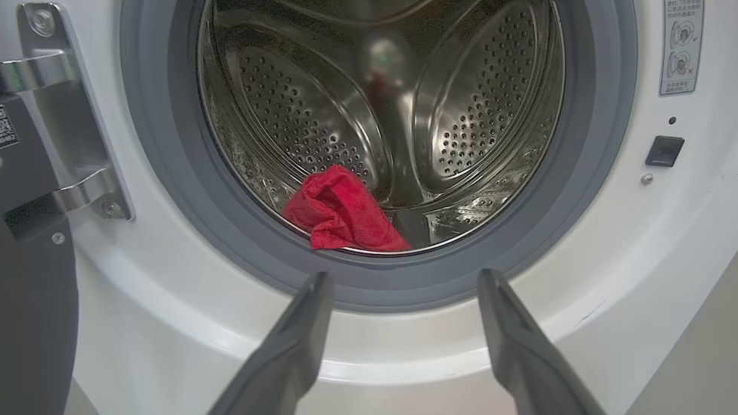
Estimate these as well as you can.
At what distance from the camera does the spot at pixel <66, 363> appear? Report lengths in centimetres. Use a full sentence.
The camera sees the spot at pixel <66, 363> at a depth of 26.5 cm.

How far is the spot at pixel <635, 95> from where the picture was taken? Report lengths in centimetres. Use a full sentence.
Measured from the camera, the spot at pixel <635, 95> is 23.3 cm away.

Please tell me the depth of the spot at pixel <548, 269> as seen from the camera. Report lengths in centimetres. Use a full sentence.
The scene depth at the spot at pixel <548, 269> is 31.0 cm.

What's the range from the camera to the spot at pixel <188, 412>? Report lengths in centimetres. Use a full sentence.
The distance from the camera to the spot at pixel <188, 412> is 40.2 cm.

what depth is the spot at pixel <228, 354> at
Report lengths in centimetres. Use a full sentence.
The camera sees the spot at pixel <228, 354> at a depth of 35.0 cm.

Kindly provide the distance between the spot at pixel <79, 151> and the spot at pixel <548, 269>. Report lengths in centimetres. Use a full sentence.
distance from the spot at pixel <79, 151> to the spot at pixel <548, 269> is roughly 36.8 cm

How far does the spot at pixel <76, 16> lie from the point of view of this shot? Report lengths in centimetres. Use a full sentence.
The photo places the spot at pixel <76, 16> at a depth of 22.9 cm.

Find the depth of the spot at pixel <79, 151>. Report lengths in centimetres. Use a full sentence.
From the viewpoint of this photo, the spot at pixel <79, 151> is 26.5 cm away.

